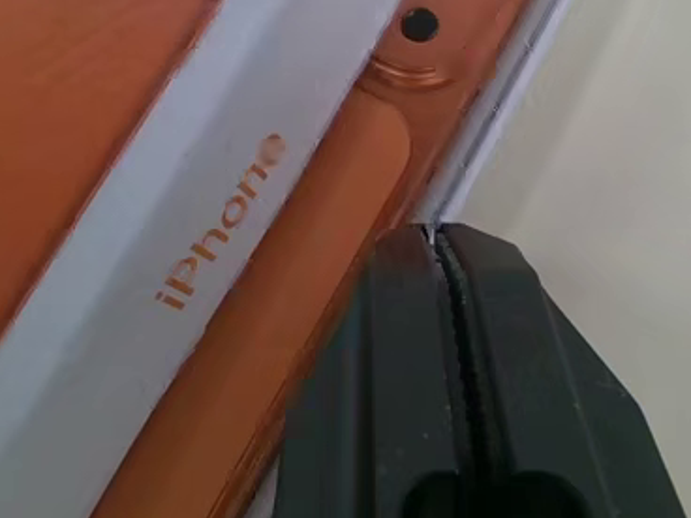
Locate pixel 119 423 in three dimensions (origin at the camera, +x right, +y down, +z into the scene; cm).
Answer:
(-2.7, 1.9, 8.9)

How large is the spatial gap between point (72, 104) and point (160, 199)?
16mm

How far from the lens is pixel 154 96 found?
8.4 cm

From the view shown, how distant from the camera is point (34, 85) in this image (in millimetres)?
87

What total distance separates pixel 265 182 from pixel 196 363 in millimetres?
26

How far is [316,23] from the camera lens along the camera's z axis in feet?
0.299

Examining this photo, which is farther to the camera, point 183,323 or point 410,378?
point 183,323

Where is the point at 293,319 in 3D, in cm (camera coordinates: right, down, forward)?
(-0.7, 0.8, 10.0)

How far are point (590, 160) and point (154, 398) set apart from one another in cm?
7.7

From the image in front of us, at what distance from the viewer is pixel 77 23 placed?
0.088 m

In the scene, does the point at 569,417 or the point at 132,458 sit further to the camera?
the point at 132,458

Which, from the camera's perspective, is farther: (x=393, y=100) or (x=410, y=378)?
(x=393, y=100)

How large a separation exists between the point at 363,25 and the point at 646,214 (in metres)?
0.056

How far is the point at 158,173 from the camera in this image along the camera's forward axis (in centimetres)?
8.3

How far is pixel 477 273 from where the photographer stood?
7.5 cm

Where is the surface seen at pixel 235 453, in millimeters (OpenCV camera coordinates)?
(-14, 25, 97)

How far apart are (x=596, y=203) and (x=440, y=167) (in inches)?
1.21

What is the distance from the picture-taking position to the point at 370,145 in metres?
0.105

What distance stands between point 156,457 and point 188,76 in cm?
4.9

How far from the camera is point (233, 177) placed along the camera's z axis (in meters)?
0.090

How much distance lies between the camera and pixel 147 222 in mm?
82
